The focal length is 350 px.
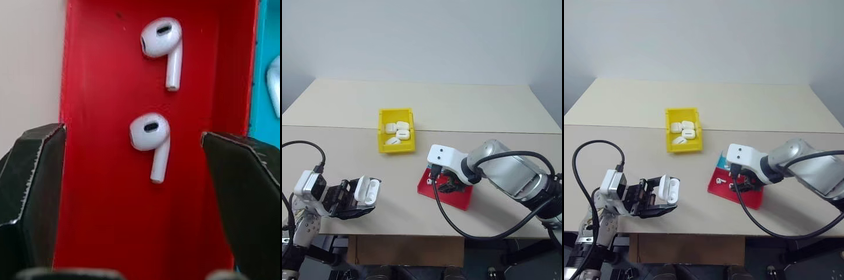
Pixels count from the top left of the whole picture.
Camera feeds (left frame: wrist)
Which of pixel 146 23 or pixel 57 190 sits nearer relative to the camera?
pixel 57 190

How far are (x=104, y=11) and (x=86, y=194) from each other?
83 mm

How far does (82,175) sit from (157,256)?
53 mm

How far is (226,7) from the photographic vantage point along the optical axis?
0.507ft

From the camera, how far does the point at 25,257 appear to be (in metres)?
0.062

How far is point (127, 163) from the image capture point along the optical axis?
0.529 feet

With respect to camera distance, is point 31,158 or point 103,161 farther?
point 103,161

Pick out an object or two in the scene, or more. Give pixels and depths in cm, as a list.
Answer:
- earbud (151, 142): 15.5 cm
- red tray (96, 196): 15.9 cm

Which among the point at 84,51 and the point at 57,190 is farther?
the point at 84,51

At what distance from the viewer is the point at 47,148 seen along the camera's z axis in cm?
7.7

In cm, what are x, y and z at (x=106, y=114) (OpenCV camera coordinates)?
(-1.5, -1.2, 15.8)

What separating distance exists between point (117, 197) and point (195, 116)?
5.2 cm

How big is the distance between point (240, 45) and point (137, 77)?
4.6cm

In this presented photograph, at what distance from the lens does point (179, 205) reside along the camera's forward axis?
168mm

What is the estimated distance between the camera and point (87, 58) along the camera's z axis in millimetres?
152

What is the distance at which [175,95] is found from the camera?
0.535 ft

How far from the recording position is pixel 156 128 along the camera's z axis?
154 mm

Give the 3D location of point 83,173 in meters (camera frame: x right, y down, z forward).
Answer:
(-0.026, 0.015, 0.157)
